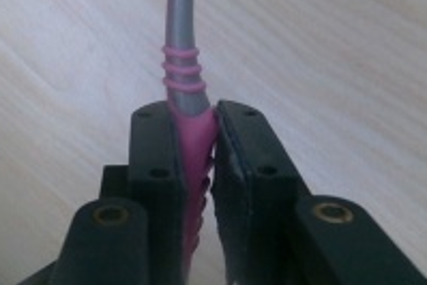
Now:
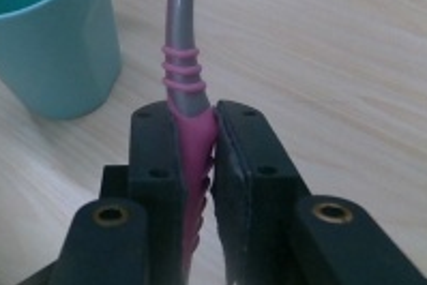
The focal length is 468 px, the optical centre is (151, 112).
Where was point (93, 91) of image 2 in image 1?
out of view
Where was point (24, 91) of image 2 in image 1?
out of view
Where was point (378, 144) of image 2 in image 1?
out of view
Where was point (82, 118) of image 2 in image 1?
out of view
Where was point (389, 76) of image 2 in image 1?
out of view
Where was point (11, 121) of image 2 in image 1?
out of view
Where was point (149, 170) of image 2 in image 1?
on the gripper
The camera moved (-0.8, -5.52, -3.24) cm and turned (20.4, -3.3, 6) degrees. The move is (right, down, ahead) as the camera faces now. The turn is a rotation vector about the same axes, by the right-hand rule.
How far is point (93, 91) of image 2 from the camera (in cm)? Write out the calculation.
In image 1: out of view, so can't triangulate
Depth by eye ≈ 27.9 cm
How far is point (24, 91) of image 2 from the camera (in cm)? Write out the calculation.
In image 1: out of view, so can't triangulate
Depth by eye ≈ 26.6 cm
